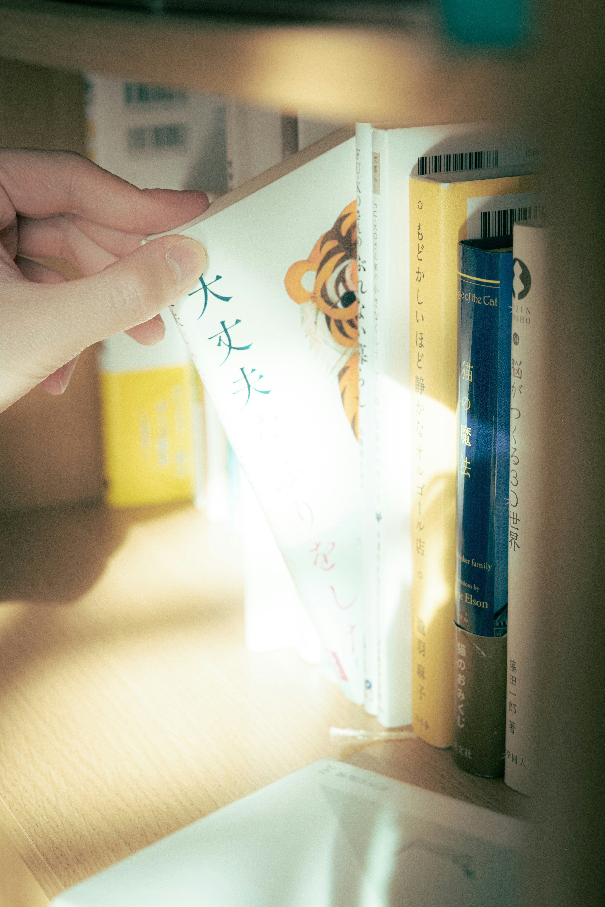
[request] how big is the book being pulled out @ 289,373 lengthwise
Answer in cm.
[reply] 17.8 centimeters
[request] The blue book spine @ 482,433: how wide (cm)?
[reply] 1.4 centimeters
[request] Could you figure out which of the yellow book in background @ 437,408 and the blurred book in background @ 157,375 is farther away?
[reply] the blurred book in background
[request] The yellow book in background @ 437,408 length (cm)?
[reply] 17.4 centimeters
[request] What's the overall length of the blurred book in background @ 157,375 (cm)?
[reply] 20.7 centimeters
